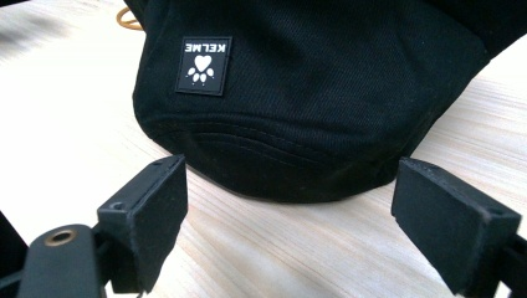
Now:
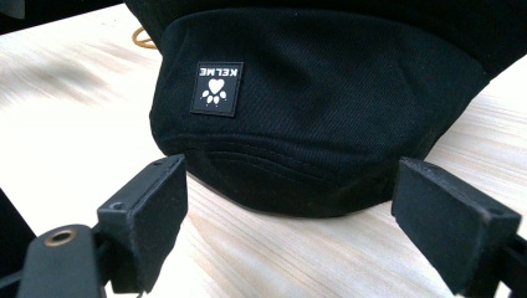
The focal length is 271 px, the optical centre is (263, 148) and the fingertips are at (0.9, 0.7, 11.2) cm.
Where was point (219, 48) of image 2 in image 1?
[205, 21]
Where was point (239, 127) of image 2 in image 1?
[227, 107]
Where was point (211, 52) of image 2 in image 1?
[197, 26]
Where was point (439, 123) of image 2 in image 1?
[438, 103]
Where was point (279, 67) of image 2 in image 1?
[270, 42]
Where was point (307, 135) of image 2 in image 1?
[300, 115]
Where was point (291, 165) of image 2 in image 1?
[283, 147]
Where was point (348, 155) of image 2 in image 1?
[344, 136]
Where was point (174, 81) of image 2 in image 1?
[158, 58]
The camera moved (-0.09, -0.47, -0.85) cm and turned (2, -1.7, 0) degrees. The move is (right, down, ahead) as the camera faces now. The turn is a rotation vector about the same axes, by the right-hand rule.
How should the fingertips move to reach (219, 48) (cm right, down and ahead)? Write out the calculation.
Same point in image 1: (205, 21)
Lens distortion: small
Without the rotation = (205, 21) rotated by (-2, 1.7, 0) degrees = (214, 33)
Parallax in y = 33 − 48 = -15 px
Pixels from centre = 33 − 148 = -115 px
Depth = (focal length × move down − pixels from centre × move ahead) ÷ parallax = (271 × (-0.47) − (-115) × (-0.85)) ÷ (-15) = (-127.37 − 97.75) ÷ (-15) = -225.12 ÷ (-15) = 15.0 cm
Right of the camera = (x − centre x) × depth ÷ focal length = (219 − 263) × 15.0 ÷ 271 = -2.4 cm
Down from the camera = (y − centre y) × depth ÷ focal length = (48 − 148) × 15.0 ÷ 271 = -5.5 cm
From the fingertips = (right, down, depth) − fingertips = (-2.4, -5.5, 15.0) − (0.9, 0.7, 11.2) = (-3.3, -6.2, 3.8) cm
If I closed now, would that point be between the fingertips? no
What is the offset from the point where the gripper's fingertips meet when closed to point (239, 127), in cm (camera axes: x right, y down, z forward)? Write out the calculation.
Same point in image 1: (227, 107)
Lens distortion: small
Without the rotation = (227, 107) rotated by (-2, 1.7, 0) degrees = (235, 117)
Parallax in y = 117 − 127 = -10 px
Pixels from centre = 117 − 148 = -31 px
Depth = (focal length × move down − pixels from centre × move ahead) ÷ parallax = (271 × (-0.47) − (-31) × (-0.85)) ÷ (-10) = (-127.37 − 26.35) ÷ (-10) = -153.72 ÷ (-10) = 15.4 cm
Right of the camera = (x − centre x) × depth ÷ focal length = (239 − 263) × 15.4 ÷ 271 = -1.4 cm
Down from the camera = (y − centre y) × depth ÷ focal length = (127 − 148) × 15.4 ÷ 271 = -1.2 cm
From the fingertips = (right, down, depth) − fingertips = (-1.4, -1.2, 15.4) − (0.9, 0.7, 11.2) = (-2.3, -1.9, 4.2) cm
If I closed now, would that point be between the fingertips? no
